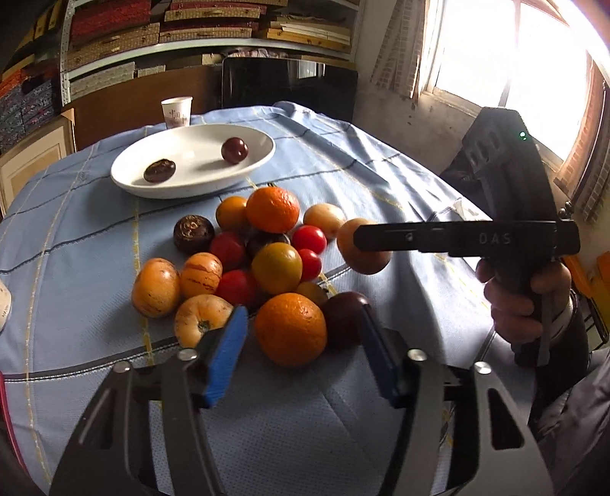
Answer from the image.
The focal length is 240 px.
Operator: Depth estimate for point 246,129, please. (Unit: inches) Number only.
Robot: 15.1
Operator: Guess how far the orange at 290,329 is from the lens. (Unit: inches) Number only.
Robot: 4.9
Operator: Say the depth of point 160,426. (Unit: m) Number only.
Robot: 0.098
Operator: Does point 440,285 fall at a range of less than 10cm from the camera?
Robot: no
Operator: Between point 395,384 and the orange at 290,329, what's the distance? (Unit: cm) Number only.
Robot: 7.2
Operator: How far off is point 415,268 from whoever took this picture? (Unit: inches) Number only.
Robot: 8.6
